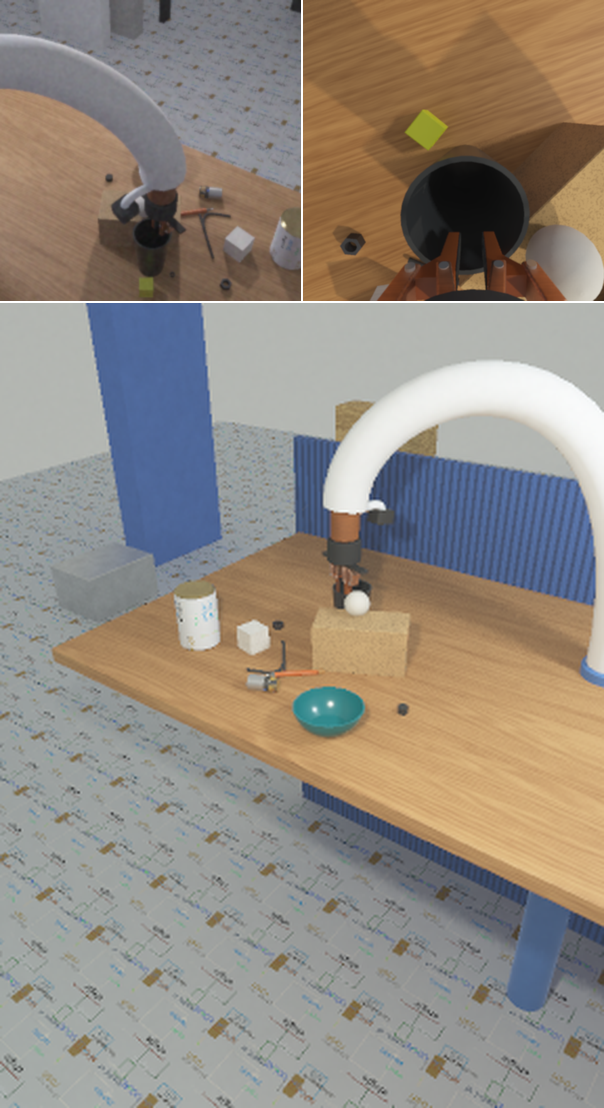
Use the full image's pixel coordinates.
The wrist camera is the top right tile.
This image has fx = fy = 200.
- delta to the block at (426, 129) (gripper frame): 0.040 m left, 0.064 m up and 0.070 m forward
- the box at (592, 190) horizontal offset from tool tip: 0.083 m right
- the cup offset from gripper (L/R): 0.006 m left
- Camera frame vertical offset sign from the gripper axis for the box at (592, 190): up
